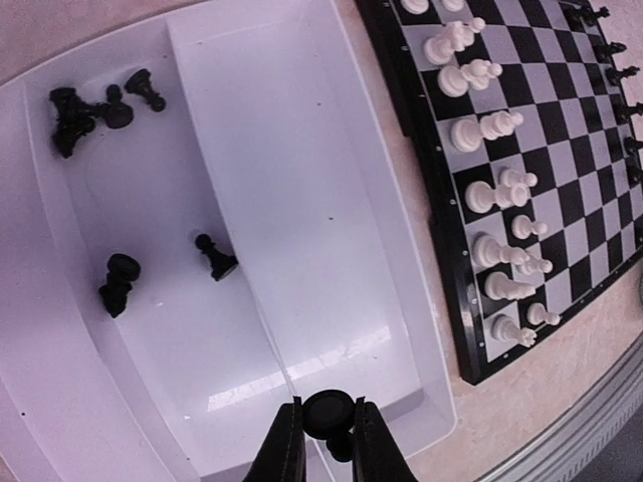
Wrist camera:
Operator: What is the direct line distance between point (183, 377) and point (262, 27)? Report lengths in cm. Leave out the unit.
Robot: 20.3
Operator: Need depth of point (437, 215) from the camera. Report lengths in cm. Leave out the unit.
Robot: 19.8
Operator: Camera distance of point (183, 377)? Report lengths in cm. Leave out the unit.
Robot: 17.7
